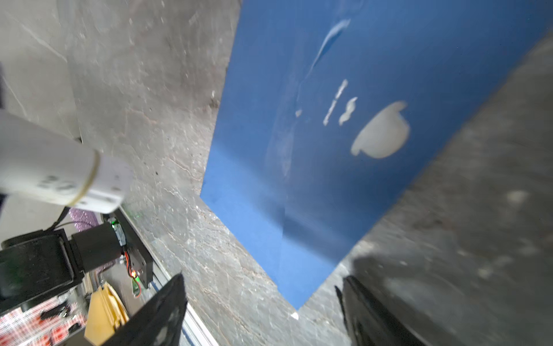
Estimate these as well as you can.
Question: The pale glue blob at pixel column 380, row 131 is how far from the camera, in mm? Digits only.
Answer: 75

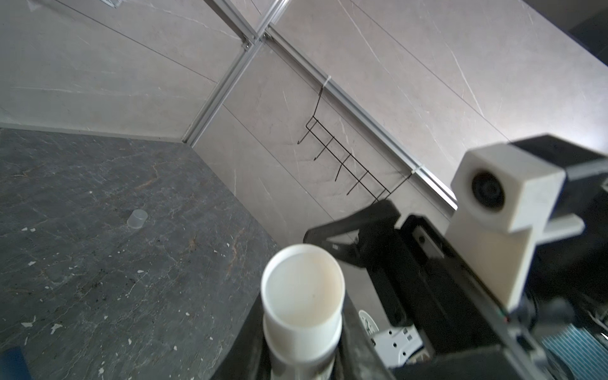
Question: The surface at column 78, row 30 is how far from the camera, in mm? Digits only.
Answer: 388

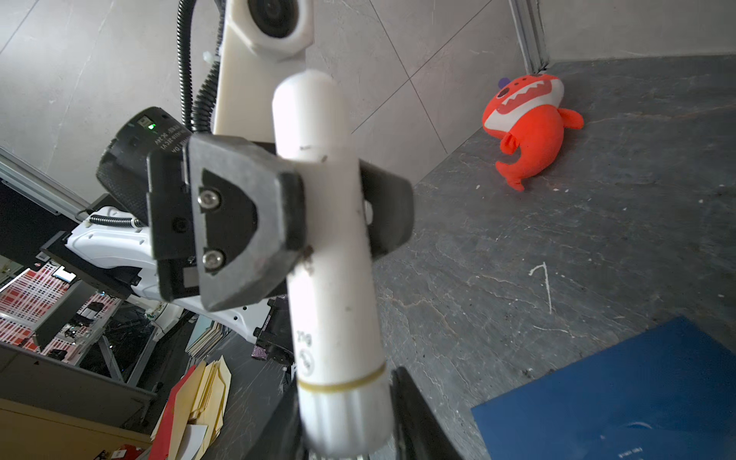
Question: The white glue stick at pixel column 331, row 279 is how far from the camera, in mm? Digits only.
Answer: 63

